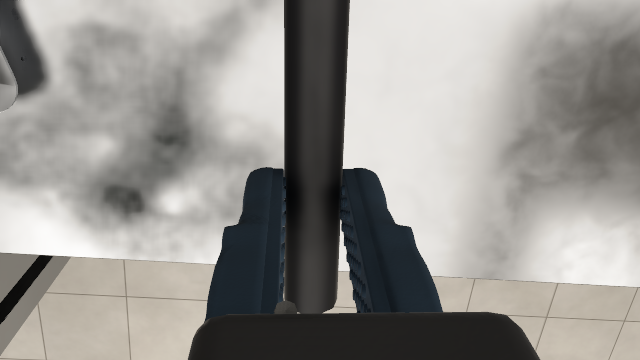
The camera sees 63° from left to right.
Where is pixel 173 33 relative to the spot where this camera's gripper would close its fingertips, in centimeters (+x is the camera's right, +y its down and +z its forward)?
(-15.7, -16.3, 40.3)

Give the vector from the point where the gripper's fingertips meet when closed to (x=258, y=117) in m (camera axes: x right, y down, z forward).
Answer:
(-0.070, -0.077, 0.446)

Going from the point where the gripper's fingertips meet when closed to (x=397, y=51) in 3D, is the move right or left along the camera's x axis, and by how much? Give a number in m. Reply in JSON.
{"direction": "right", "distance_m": 0.089}

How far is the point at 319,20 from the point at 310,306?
0.292 feet

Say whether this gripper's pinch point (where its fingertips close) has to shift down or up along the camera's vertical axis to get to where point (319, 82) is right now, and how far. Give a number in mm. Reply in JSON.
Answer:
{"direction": "up", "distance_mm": 30}

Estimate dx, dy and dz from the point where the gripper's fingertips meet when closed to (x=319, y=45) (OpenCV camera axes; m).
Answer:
(0.002, -0.040, -0.028)

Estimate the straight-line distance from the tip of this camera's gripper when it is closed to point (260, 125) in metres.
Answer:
0.460

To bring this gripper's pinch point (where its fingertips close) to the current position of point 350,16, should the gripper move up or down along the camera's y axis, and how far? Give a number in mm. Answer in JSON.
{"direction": "up", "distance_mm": 182}

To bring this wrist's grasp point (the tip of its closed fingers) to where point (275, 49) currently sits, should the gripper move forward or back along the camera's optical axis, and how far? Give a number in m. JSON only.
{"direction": "forward", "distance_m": 0.415}

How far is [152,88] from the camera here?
0.595 meters

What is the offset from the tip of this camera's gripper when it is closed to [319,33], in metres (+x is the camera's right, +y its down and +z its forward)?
(0.002, -0.043, -0.029)

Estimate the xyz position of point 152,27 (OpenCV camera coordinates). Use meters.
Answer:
(-0.181, -0.165, 0.568)

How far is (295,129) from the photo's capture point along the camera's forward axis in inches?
5.93

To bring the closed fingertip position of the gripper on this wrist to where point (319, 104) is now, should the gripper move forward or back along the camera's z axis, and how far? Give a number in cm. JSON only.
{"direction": "back", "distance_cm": 2.2}

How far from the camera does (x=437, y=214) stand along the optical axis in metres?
0.678

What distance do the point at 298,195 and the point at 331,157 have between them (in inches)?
0.60

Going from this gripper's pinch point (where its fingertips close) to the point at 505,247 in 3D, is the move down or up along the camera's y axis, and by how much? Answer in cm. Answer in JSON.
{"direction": "down", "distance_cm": 8.6}

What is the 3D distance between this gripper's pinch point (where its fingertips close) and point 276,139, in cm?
46.4

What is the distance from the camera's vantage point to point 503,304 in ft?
6.203
